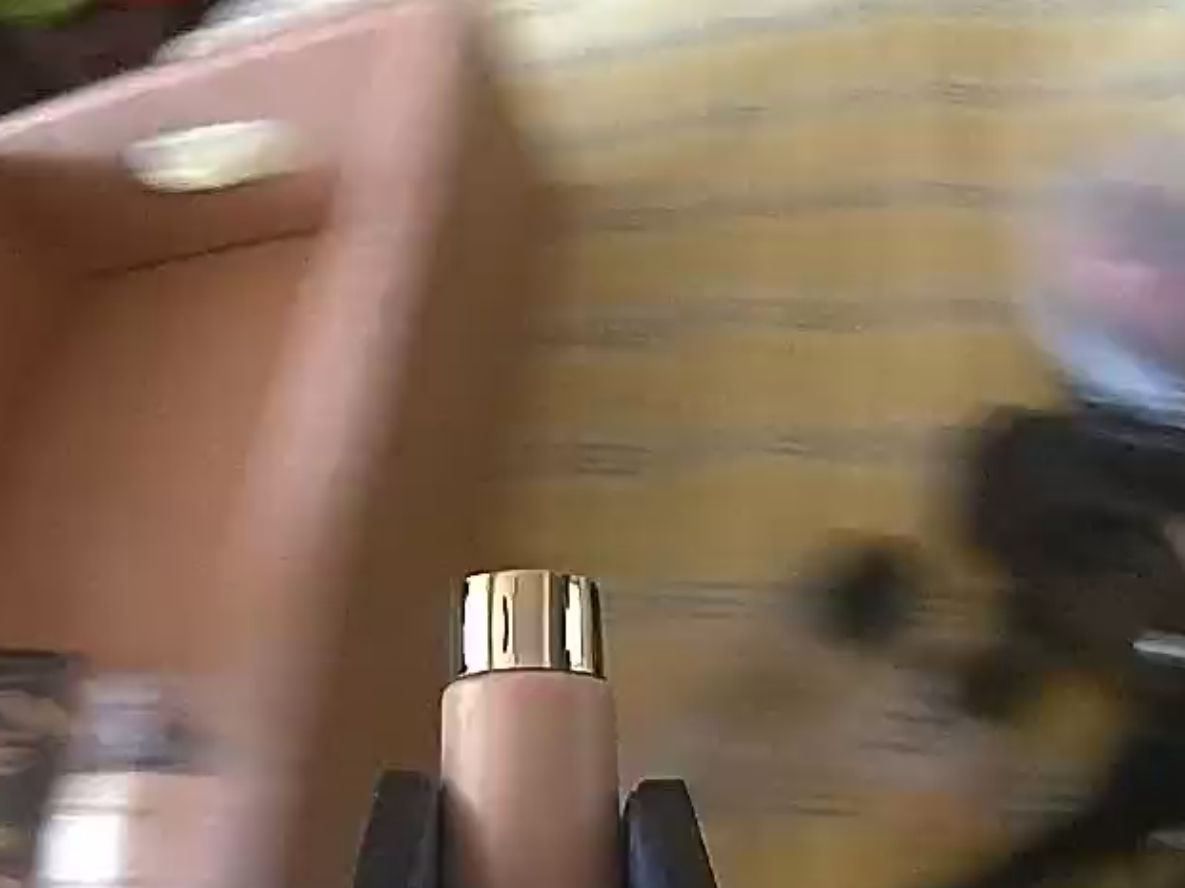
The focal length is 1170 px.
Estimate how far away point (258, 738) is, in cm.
20.6
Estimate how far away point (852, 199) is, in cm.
34.4
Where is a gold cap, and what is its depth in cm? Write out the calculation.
Location: (530, 625)
Edge pixels: (462, 622), (601, 624)
Span in pixels = sqrt((601 - 462)**2 + (624 - 622)**2) = 139 px
Physical span ~ 1.5 cm
Depth = focal length * physical span / span in pixels = 1170 * 1.5 / 139 = 12.6 cm
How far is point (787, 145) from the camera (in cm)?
36.5
